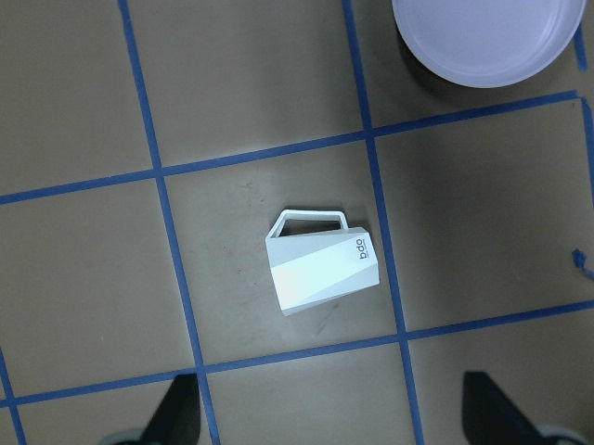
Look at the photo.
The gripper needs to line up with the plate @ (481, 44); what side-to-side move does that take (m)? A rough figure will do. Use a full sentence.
The lateral offset of the plate from the gripper fingertips is 0.18 m right.

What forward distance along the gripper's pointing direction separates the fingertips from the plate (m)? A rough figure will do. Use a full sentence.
Along the gripper's pointing direction, the plate lies ahead of the fingertips by 0.33 m.

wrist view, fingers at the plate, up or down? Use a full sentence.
To be aimed dead at the plate, I should move in my camera view up.

